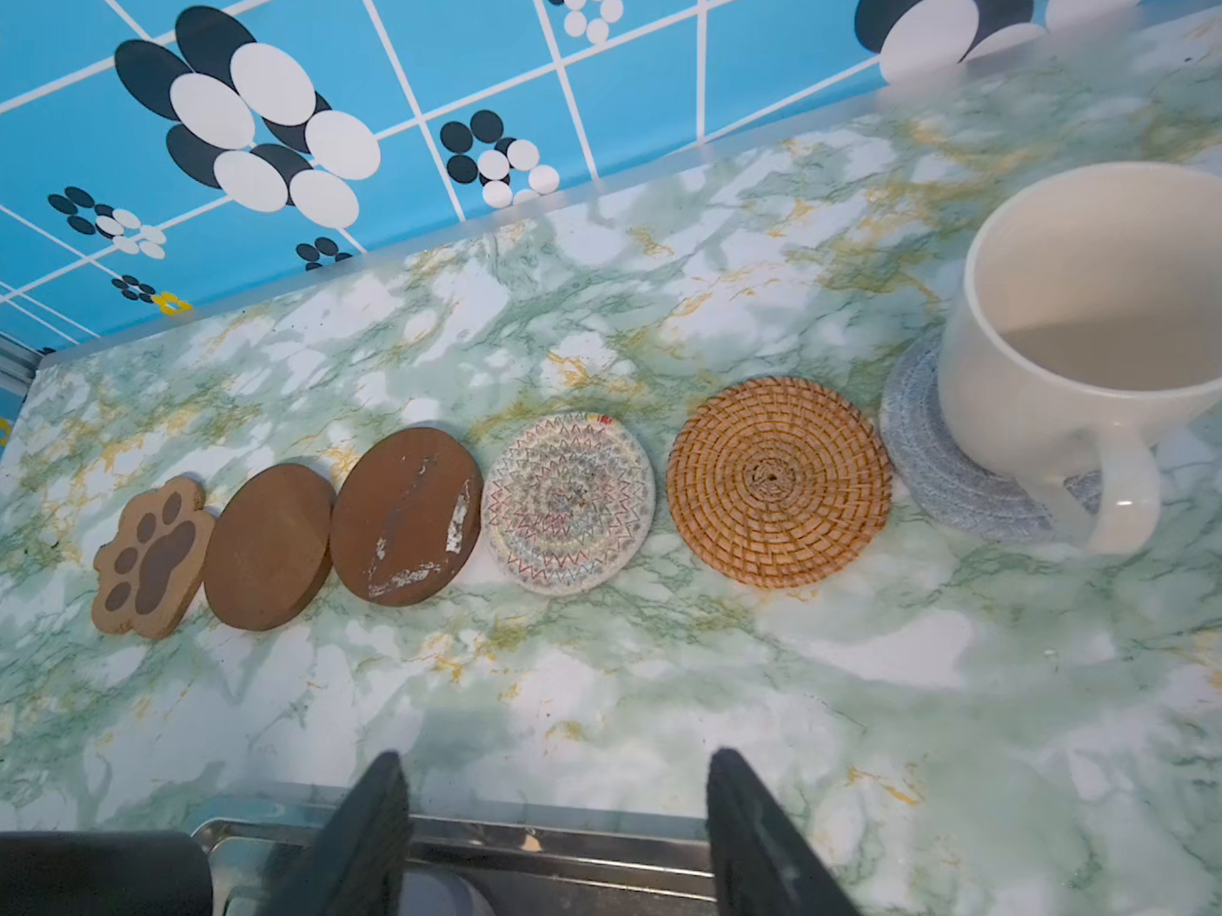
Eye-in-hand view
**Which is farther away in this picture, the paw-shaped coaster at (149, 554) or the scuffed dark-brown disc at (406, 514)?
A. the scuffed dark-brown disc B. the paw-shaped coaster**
B.

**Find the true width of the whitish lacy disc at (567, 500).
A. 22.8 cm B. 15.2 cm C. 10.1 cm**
C.

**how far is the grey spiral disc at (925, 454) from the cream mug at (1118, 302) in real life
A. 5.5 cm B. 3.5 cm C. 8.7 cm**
C.

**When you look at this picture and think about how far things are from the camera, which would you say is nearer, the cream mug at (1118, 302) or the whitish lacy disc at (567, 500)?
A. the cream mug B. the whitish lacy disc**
A.

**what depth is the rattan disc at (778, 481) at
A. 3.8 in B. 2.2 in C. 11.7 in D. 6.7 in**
C.

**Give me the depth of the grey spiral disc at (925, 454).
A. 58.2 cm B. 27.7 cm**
B.

